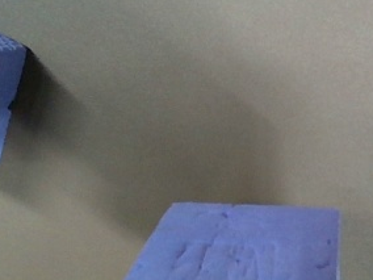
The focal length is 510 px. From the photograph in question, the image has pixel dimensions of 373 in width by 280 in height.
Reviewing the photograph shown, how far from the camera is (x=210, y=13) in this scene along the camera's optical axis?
0.21m

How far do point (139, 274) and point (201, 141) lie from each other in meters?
0.09

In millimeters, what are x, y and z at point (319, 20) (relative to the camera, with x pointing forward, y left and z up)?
(194, -52, 47)

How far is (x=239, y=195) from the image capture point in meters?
0.23

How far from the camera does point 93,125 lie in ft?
0.77

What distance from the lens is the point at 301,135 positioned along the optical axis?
210 millimetres

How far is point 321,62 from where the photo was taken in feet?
0.65

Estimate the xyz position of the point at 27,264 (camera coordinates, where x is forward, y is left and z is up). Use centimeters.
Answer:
(26.9, 7.8, -6.2)

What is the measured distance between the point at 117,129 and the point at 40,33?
0.05 metres

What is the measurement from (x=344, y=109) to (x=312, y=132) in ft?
0.05

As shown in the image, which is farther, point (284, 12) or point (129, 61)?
point (129, 61)

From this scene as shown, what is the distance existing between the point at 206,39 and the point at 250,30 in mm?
18

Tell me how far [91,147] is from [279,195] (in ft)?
0.29

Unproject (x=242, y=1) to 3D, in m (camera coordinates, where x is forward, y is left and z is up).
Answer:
(0.201, -0.022, 0.055)

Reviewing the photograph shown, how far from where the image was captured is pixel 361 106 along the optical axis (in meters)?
0.20

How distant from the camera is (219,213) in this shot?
0.17m

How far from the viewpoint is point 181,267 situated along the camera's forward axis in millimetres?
146

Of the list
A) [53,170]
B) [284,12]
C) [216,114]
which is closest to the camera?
[284,12]

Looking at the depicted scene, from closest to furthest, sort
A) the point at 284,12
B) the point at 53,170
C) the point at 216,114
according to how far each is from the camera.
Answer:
the point at 284,12 < the point at 216,114 < the point at 53,170

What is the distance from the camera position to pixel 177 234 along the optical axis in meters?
0.17

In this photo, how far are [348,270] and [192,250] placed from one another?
0.10 m

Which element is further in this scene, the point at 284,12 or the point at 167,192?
the point at 167,192

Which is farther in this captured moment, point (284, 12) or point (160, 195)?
point (160, 195)
